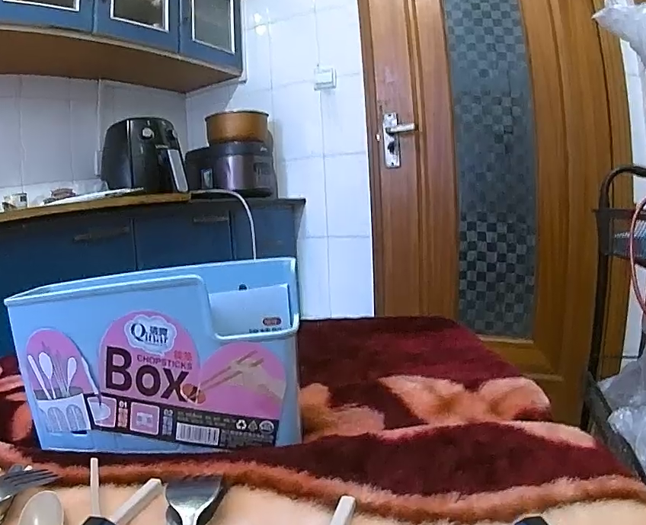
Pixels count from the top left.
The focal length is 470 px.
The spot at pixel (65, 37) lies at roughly 1047 mm from the camera.
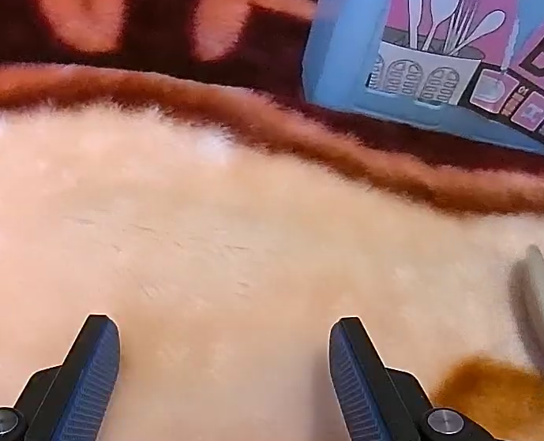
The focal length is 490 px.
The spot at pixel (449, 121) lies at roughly 202 mm from the camera.
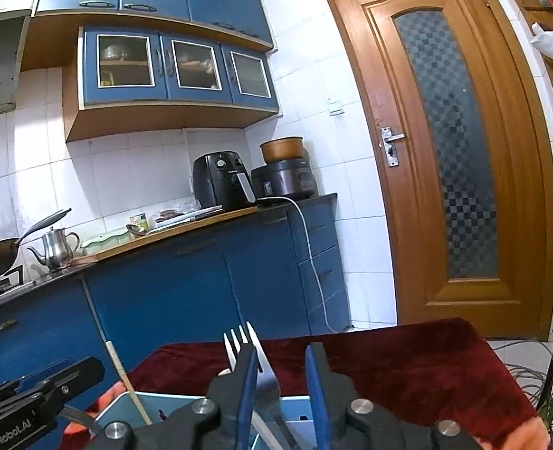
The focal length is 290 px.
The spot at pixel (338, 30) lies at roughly 1252 mm from the camera.
